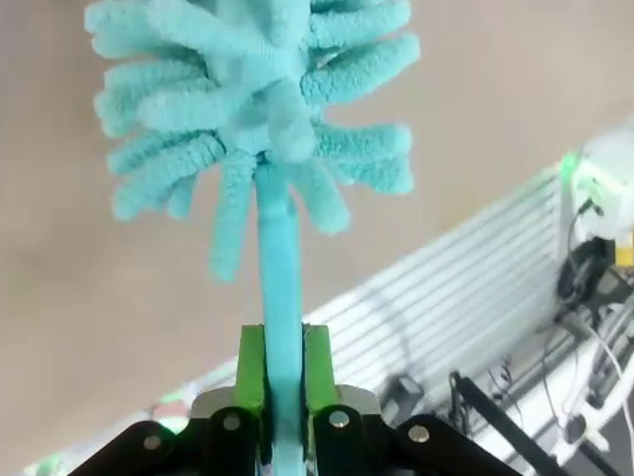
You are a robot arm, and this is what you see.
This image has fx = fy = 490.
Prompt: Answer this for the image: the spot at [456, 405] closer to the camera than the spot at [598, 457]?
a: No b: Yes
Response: b: Yes

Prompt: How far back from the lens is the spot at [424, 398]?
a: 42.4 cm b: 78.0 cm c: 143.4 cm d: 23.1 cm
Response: b: 78.0 cm

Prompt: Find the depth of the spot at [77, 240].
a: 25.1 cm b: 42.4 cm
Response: a: 25.1 cm

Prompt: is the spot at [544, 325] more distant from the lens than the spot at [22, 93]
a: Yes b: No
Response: a: Yes

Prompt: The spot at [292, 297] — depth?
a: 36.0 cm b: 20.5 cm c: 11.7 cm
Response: c: 11.7 cm

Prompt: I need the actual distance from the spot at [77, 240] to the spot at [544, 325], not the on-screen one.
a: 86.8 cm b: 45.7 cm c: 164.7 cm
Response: a: 86.8 cm

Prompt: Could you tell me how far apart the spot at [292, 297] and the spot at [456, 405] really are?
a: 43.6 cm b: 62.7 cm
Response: b: 62.7 cm

